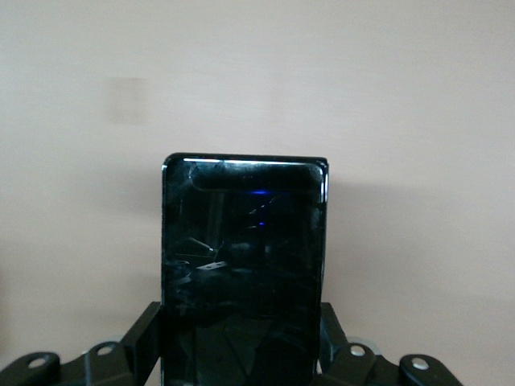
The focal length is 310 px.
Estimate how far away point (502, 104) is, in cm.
19.9
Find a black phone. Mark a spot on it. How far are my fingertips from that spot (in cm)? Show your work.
Where the fingertips would meet: at (240, 314), depth: about 16.4 cm
Black phone: at (244, 216), depth: about 12.9 cm
Forward = object depth - fingertip depth = 12.9 - 16.4 = -3.5 cm
Right of the fingertips: about 0.4 cm
Down from the fingertips: about -5.4 cm
Straight-line distance = sqrt(forward^2 + right^2 + down^2) = sqrt((-3.5)^2 + 0.4^2 + (-5.4)^2) = 6.4 cm
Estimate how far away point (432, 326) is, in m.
0.224
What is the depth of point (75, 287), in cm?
22.4
